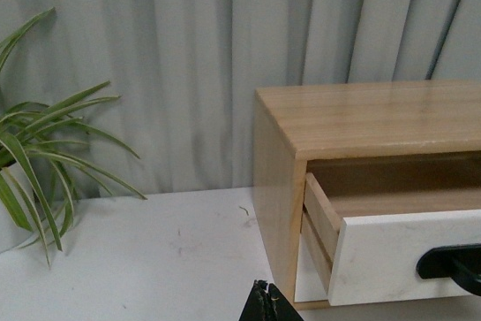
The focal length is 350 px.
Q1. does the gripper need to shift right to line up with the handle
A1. Yes

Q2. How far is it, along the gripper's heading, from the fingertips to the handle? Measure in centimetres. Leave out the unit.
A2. 12.5

